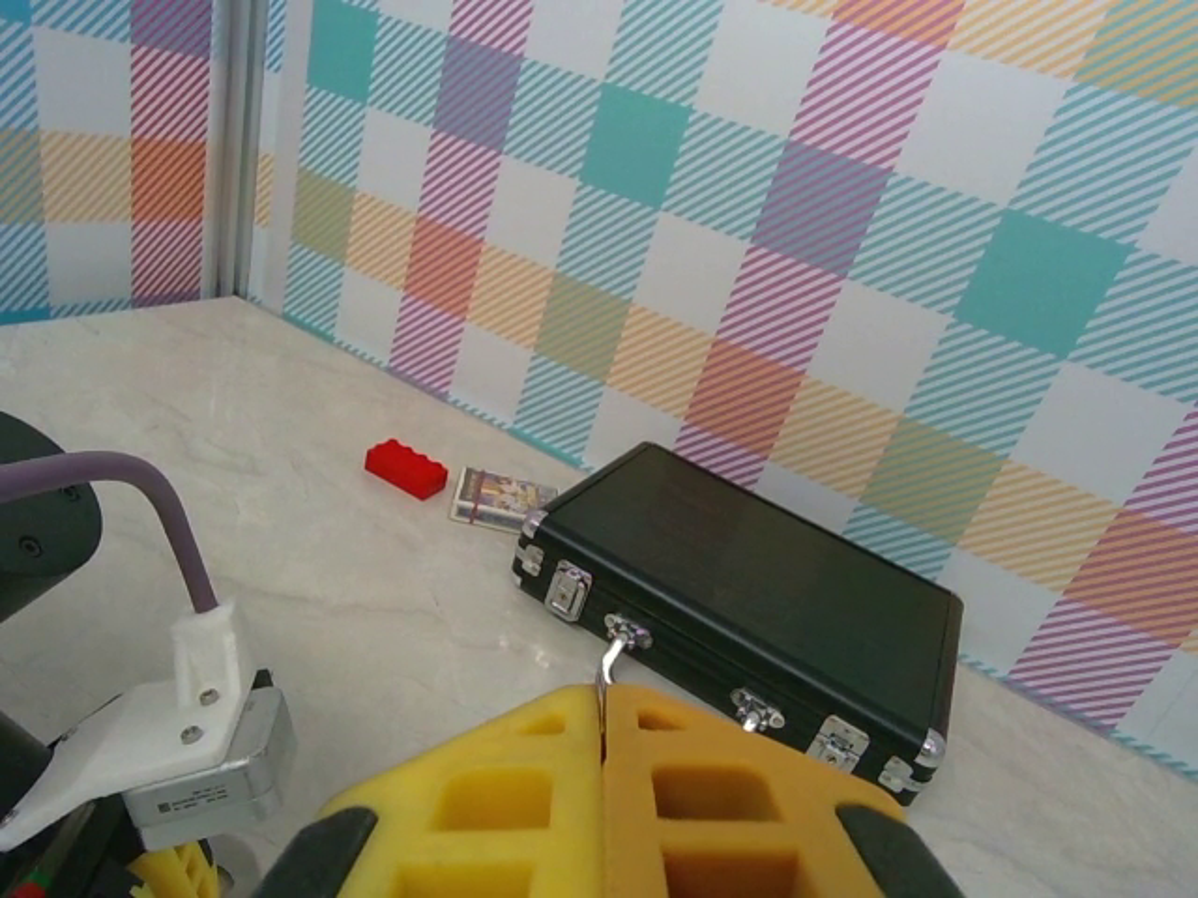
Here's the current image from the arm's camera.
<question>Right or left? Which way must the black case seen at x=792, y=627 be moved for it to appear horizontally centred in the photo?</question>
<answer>left</answer>
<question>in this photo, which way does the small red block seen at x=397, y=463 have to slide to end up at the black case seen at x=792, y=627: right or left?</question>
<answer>right</answer>
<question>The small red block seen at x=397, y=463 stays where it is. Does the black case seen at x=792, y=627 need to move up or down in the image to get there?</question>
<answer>up</answer>
